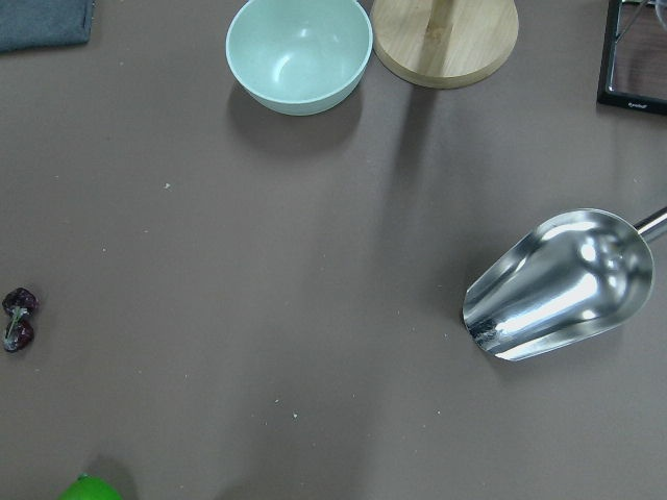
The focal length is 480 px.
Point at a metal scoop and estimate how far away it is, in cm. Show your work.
Pixel: (577, 276)
Edges: (463, 315), (648, 249)
Apparent size = sqrt((648 - 463)^2 + (315 - 249)^2) = 196 px
True size ≈ 15.0 cm
Depth = focal length * true size / apparent size = 480 * 15.0 / 196 = 36.7 cm
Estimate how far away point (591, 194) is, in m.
0.439
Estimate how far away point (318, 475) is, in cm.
38.6
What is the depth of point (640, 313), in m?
0.406
